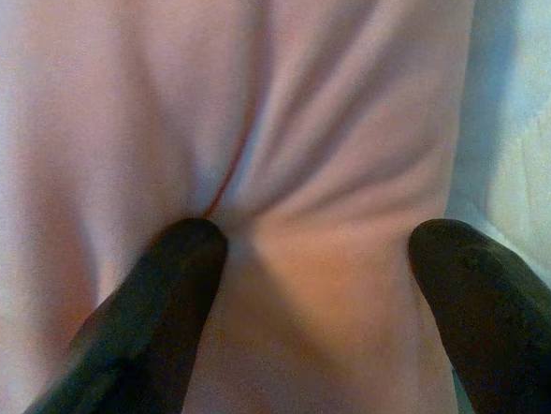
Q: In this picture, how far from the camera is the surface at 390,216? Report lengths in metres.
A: 0.103 metres
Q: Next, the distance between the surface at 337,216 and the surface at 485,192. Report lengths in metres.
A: 0.075 metres
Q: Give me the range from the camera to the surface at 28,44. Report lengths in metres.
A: 0.070 metres
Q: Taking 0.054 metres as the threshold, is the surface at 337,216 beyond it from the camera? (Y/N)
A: Y
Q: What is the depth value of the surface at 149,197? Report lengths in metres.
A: 0.083 metres
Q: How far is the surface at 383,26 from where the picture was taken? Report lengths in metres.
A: 0.083 metres
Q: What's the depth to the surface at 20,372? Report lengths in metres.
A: 0.076 metres
